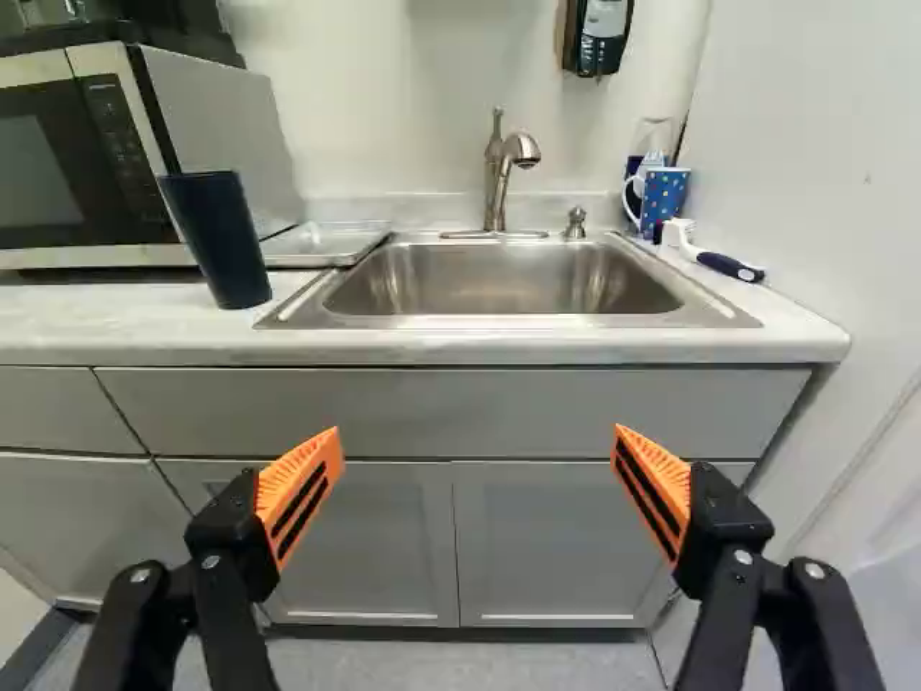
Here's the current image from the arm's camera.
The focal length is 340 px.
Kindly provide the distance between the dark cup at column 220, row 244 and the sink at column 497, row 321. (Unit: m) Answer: 0.368 metres.
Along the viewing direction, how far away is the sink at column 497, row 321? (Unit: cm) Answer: 43.6 centimetres.
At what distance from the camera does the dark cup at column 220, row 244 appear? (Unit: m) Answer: 0.438 metres.
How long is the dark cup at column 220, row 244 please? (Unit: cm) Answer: 16.9 centimetres.
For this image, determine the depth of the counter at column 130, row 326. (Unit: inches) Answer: 17.7 inches.
